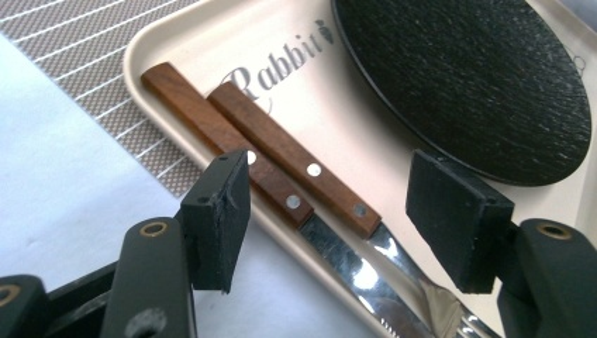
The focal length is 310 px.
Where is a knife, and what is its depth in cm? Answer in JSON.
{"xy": [269, 178], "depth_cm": 13.4}
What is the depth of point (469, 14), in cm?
24.2
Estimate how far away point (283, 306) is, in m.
0.130
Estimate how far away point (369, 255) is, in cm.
14.8
